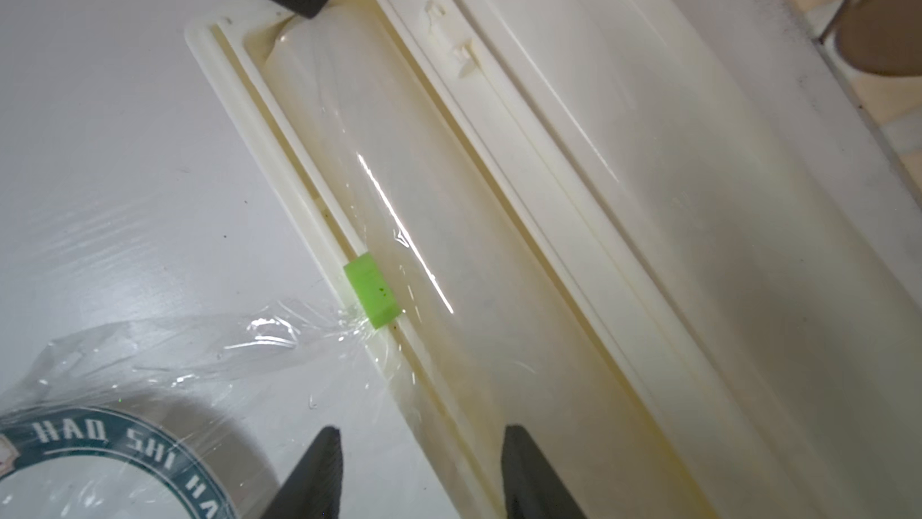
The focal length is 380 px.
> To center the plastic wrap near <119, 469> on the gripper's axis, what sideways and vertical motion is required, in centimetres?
13.9 cm left / 8.2 cm down
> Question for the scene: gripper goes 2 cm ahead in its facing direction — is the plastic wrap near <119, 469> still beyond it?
Yes
